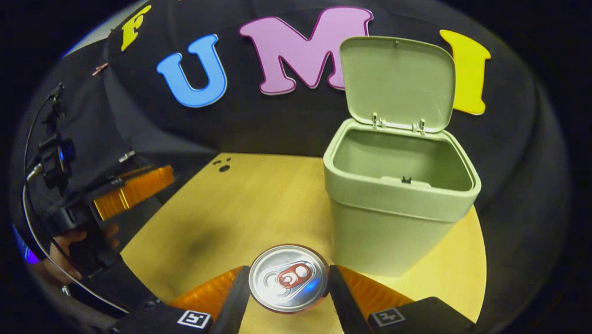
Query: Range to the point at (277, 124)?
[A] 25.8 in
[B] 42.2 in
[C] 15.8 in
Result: [A] 25.8 in
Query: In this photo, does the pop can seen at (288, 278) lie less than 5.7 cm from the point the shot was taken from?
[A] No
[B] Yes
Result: [A] No
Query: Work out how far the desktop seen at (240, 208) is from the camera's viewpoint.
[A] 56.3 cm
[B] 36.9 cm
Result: [A] 56.3 cm
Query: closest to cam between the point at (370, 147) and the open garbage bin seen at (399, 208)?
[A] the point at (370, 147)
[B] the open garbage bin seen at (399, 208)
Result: [B] the open garbage bin seen at (399, 208)
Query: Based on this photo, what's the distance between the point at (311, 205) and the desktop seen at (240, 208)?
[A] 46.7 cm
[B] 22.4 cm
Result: [B] 22.4 cm
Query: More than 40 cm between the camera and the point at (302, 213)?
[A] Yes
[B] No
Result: [A] Yes
